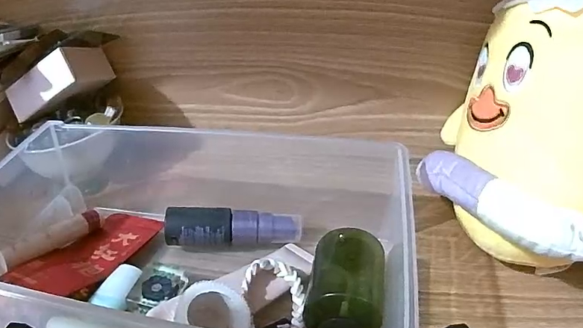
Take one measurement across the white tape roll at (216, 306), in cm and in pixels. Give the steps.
Physical size ≈ 3.7 cm
Edge pixels: (179, 298), (251, 313)
Apparent size = √((251 - 179)² + (313 - 298)²) = 74 px
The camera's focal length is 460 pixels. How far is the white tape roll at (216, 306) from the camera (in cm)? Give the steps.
Distance from the camera = focal length · physical size / apparent size = 460 · 3.7 / 74 = 23.0 cm
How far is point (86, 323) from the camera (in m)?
0.182
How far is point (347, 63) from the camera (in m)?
0.358
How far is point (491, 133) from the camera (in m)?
0.235
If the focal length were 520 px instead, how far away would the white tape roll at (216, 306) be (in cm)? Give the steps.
Distance from the camera = focal length · physical size / apparent size = 520 · 3.7 / 74 = 26.0 cm
